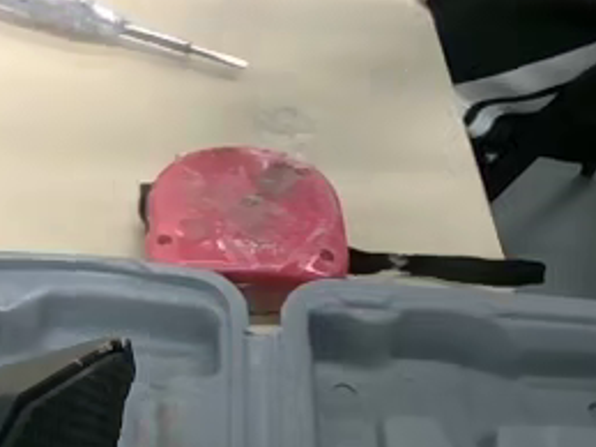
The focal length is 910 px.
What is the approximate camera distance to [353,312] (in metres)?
0.23

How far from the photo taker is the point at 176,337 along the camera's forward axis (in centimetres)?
23.4

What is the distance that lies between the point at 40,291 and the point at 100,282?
0.01 m

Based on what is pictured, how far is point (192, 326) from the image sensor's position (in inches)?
9.16

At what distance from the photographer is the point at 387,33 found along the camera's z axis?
402 mm

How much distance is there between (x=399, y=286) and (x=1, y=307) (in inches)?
3.94

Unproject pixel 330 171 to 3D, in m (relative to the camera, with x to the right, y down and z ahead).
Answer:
(0.011, -0.018, 0.325)

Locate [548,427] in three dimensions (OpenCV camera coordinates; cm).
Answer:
(6.4, 5.2, 22.4)

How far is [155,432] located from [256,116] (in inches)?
6.39

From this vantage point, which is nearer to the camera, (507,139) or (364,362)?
(364,362)

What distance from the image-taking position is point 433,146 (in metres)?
0.34

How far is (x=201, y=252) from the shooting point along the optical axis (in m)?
0.26

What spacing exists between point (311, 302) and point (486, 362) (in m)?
0.05

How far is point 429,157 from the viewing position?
1.113ft

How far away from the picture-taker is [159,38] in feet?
1.21

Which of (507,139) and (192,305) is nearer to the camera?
(192,305)

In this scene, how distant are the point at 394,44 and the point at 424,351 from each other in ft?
0.63

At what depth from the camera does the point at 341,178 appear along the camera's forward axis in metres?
0.32

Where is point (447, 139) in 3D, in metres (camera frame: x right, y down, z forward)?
(0.057, -0.032, 0.349)

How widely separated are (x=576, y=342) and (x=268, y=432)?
0.09 m
